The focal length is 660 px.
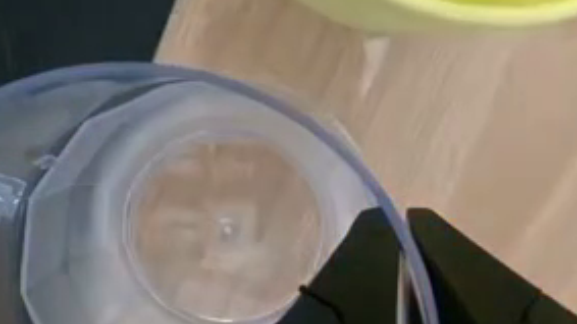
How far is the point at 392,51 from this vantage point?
18.8 centimetres

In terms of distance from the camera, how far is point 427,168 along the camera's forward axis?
193 millimetres

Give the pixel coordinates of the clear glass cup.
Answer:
(96,294)

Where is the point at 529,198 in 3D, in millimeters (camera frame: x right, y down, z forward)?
(73, 11, 197)

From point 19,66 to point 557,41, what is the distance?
0.562 ft

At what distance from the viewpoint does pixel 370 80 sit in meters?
0.189

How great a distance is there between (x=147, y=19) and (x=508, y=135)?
4.84 inches

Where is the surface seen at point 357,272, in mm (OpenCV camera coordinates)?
(9, 13, 80)

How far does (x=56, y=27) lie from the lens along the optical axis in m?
0.219

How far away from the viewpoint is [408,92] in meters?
0.190

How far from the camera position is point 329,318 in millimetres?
69

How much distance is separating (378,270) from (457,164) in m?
0.120

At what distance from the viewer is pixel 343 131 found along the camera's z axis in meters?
0.191

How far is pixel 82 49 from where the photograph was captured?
221 millimetres

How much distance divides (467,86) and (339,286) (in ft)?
0.423
